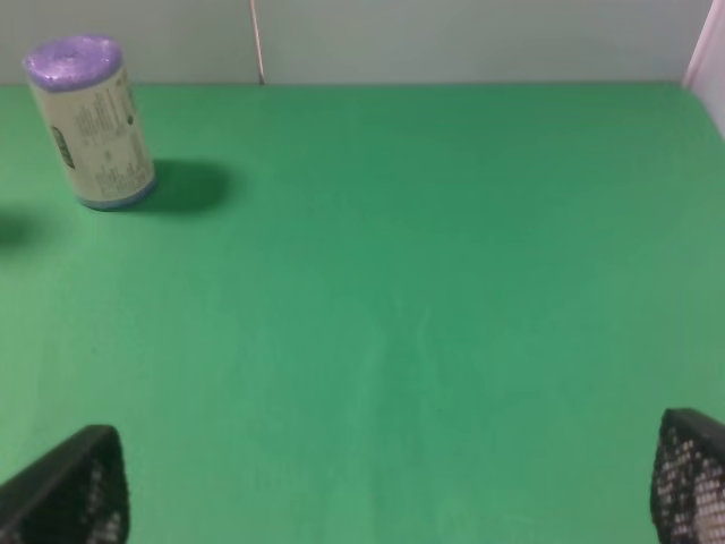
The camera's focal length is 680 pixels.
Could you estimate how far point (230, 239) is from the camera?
48.4cm.

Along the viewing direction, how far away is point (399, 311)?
43.7cm.

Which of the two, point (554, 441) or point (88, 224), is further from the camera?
Point (88, 224).

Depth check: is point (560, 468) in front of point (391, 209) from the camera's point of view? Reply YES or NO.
YES.

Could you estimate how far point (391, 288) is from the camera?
45.0cm.

